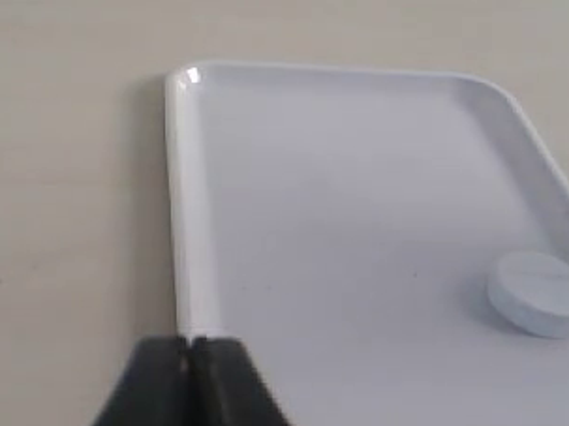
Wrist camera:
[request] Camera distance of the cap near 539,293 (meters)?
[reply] About 0.384 m.
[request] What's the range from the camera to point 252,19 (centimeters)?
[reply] About 56.9 cm.
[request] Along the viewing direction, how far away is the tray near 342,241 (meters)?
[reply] About 0.409 m.
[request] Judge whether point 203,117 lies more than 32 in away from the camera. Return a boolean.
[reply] False
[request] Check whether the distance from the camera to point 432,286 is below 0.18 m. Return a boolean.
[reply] False
